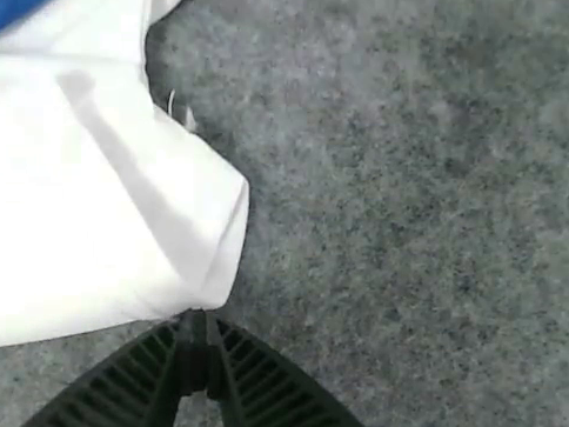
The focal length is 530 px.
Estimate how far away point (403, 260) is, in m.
0.140
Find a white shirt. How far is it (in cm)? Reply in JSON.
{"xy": [31, 227], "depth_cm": 12.9}
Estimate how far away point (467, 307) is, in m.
0.139
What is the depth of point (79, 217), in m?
0.129
